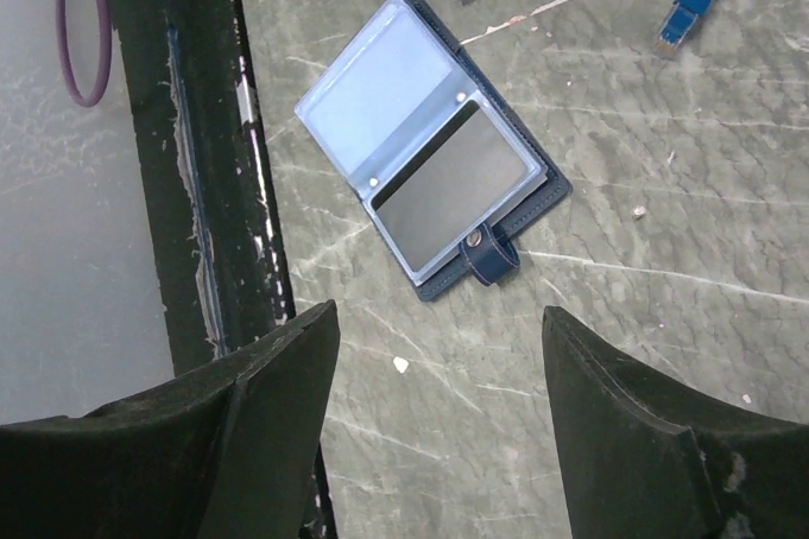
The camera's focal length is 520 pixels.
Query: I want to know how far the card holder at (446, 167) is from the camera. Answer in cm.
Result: About 28.1 centimeters
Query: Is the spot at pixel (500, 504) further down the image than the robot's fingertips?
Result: Yes
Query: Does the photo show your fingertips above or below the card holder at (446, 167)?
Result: Below
